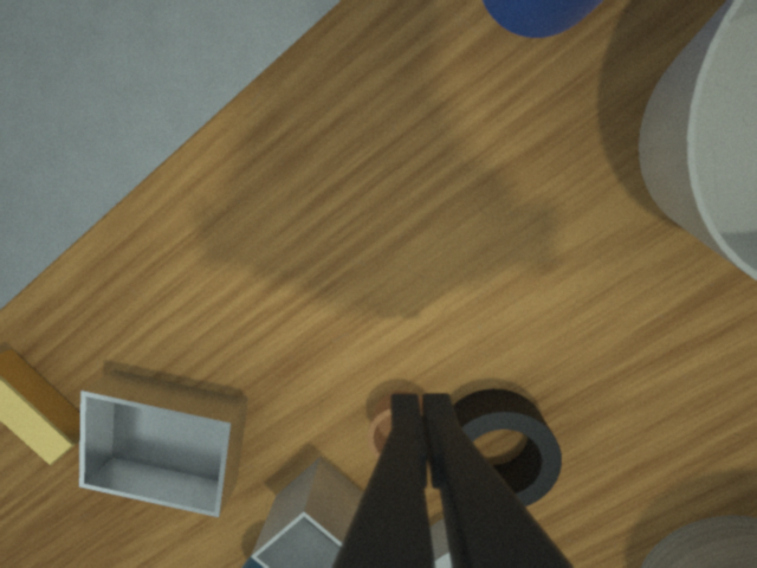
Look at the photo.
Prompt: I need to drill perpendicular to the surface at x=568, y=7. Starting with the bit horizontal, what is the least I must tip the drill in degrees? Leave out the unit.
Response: 1

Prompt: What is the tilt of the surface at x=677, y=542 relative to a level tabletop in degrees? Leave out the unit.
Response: 85

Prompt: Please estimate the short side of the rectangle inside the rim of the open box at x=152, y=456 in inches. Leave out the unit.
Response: 1.8

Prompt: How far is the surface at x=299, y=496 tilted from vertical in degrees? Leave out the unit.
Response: 0

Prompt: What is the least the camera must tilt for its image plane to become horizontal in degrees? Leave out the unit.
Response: 14

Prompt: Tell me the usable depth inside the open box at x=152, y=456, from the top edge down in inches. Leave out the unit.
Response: 0.7

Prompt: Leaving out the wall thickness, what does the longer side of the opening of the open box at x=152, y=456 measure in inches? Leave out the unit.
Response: 2.4

